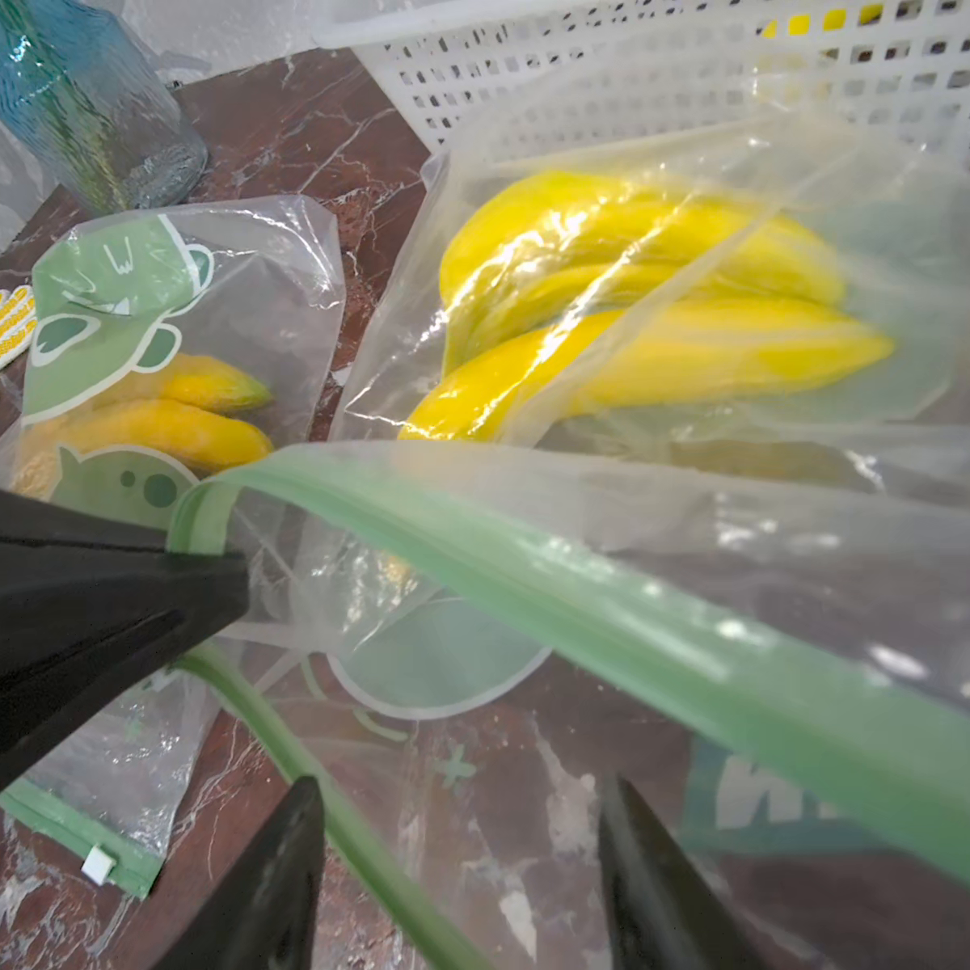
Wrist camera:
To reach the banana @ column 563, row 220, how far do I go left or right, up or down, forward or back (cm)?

3.9 centimeters to the right; 8.1 centimeters up; 16.6 centimeters forward

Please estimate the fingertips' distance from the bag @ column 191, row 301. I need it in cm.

28.9 centimeters

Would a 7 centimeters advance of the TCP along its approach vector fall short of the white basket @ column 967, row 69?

yes

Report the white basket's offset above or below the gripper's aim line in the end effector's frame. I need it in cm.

12.5 centimeters up

